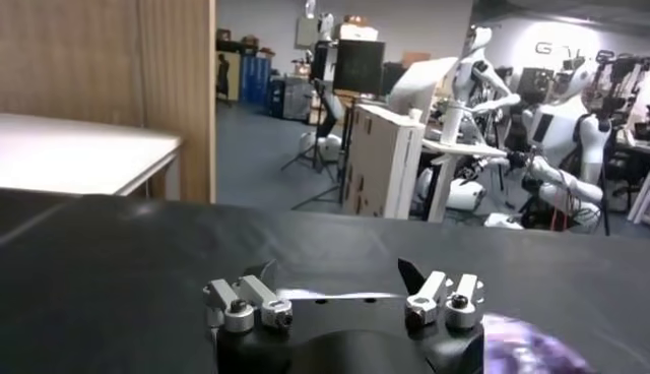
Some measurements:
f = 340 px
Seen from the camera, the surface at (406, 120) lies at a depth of one thousand four hundred twenty-two millimetres.
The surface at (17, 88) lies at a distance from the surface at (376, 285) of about one thousand four hundred seventy-six millimetres.
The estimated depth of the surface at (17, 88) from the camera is one thousand one hundred ninety-four millimetres.
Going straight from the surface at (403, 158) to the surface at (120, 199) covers one thousand twenty-eight millimetres.
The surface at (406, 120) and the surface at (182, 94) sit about eight hundred eighty-two millimetres from each other.
